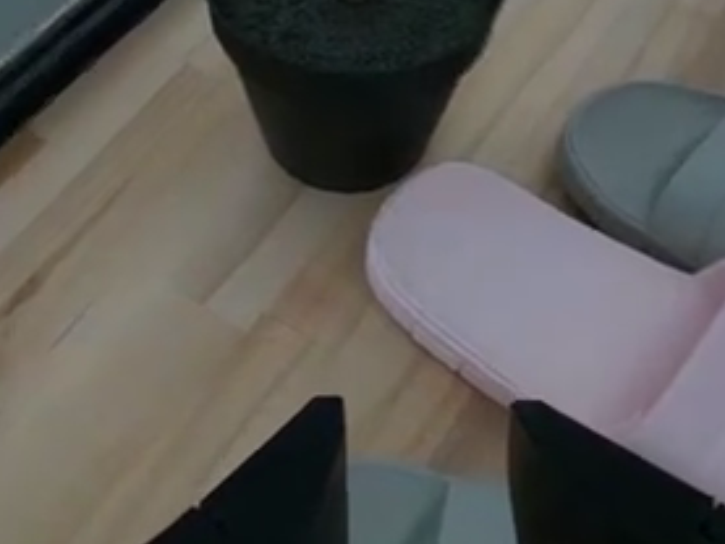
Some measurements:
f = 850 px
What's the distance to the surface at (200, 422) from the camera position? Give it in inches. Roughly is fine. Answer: Depth: 13 inches.
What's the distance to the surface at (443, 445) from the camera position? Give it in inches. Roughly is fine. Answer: Depth: 13 inches.
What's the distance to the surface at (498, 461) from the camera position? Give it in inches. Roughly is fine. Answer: Depth: 13 inches.
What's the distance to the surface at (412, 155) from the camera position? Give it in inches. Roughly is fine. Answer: Depth: 15 inches.
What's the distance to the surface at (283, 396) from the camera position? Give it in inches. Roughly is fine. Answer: Depth: 14 inches.
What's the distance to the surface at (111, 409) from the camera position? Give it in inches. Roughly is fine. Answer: Depth: 13 inches.
